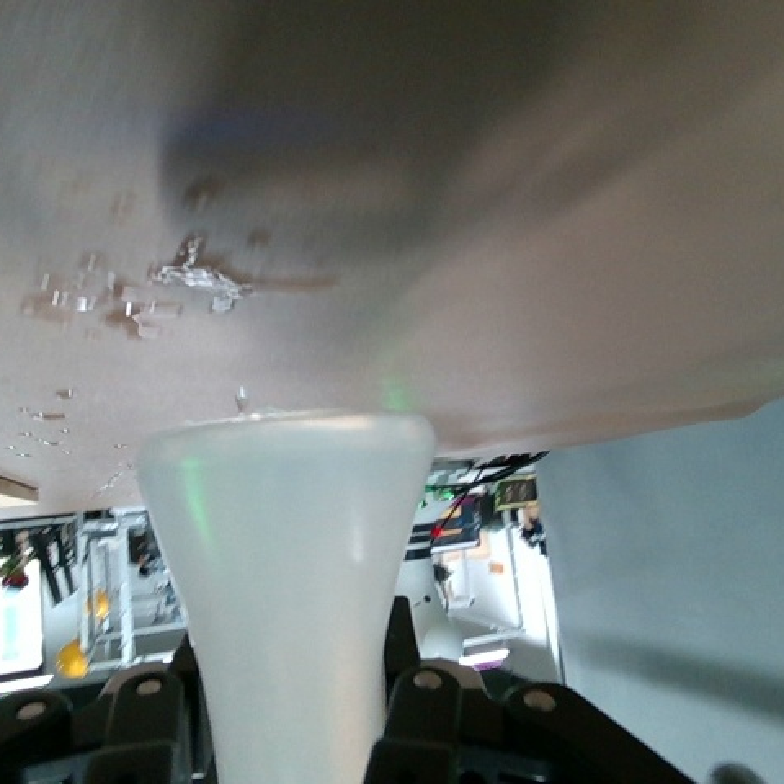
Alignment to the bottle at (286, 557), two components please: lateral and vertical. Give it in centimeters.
Left 0.1 cm, up 3.2 cm

